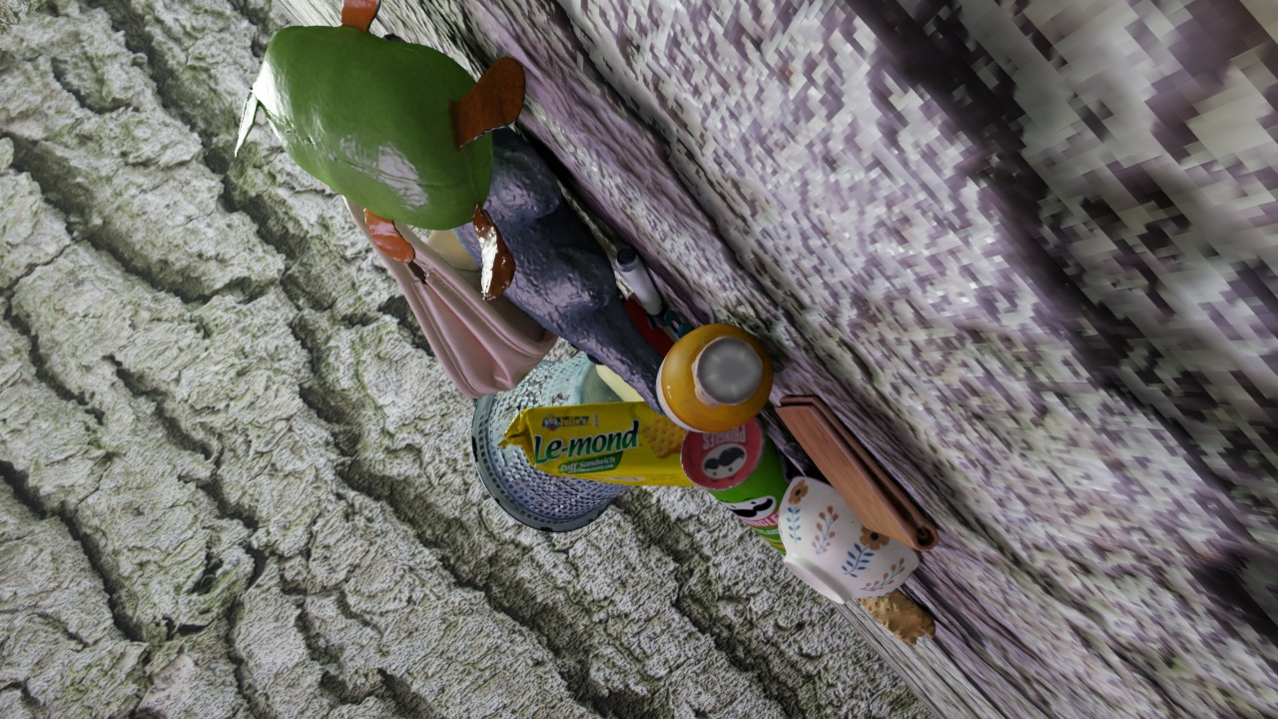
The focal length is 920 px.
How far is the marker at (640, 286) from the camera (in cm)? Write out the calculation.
Opposite edges: (620, 249), (658, 317)
Real span parallel to the image plane ≈ 6.3 cm
Span in pixels = √((658 - 620)² + (317 - 249)²) = 78 px
Distance from the camera = focal length · real span / span in pixels = 920 · 6.3 / 78 = 74.3 cm
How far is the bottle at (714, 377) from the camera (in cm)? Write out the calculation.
Opposite edges: (656, 377), (772, 377)
Real span parallel to the image plane ≈ 7.5 cm
Span in pixels = 772 - 656 = 116 px
Distance from the camera = focal length · real span / span in pixels = 920 · 7.5 / 116 = 59.5 cm
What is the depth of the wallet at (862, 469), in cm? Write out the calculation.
Opposite edges: (783, 397), (922, 550)
Real span parallel to the image plane ≈ 13.3 cm
Span in pixels = √((922 - 783)² + (550 - 397)²) = 207 px
Distance from the camera = focal length · real span / span in pixels = 920 · 13.3 / 207 = 59.1 cm
